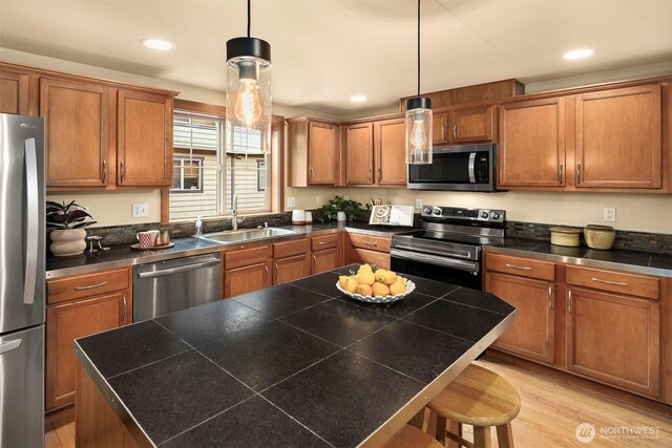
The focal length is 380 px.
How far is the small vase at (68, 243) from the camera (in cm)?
261.5
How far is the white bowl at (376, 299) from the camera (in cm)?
168.5
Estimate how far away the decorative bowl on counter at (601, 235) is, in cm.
293.6
